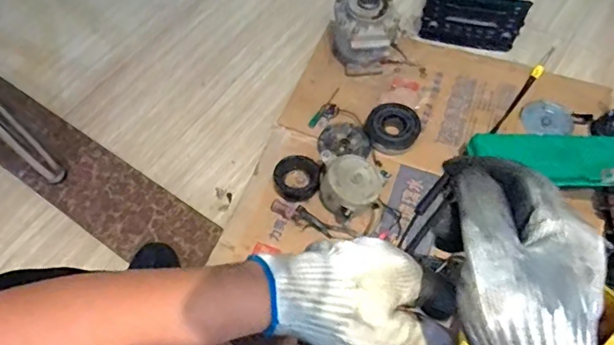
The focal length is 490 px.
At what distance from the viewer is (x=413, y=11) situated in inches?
48.84

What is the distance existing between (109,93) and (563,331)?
1063mm

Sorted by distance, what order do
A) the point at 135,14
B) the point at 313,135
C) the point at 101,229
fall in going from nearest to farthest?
the point at 101,229, the point at 313,135, the point at 135,14

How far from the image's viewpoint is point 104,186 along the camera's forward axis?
973mm

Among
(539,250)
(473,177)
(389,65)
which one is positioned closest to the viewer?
(539,250)

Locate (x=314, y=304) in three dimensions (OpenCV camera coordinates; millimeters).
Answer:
(4, 83, 309)

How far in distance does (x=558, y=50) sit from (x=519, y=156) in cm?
38.5

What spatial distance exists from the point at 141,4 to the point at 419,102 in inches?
30.03

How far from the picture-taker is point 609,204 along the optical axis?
868mm

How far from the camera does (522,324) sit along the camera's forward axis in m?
0.242

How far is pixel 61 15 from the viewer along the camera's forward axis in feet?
4.099

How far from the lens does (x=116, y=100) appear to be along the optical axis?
1.090m

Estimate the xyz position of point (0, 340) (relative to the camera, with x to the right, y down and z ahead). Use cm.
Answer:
(-16.7, 9.2, 26.4)

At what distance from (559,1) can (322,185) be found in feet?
2.678

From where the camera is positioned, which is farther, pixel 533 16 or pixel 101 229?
pixel 533 16

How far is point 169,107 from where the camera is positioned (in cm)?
106.8

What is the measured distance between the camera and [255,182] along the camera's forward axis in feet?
3.139

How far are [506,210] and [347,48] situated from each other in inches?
31.93

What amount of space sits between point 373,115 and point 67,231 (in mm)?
638

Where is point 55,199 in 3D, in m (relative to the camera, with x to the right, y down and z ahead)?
(-0.490, 0.053, 0.946)

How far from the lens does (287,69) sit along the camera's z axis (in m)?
1.146

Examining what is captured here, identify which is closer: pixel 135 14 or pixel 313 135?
pixel 313 135

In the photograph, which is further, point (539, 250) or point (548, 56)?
point (548, 56)
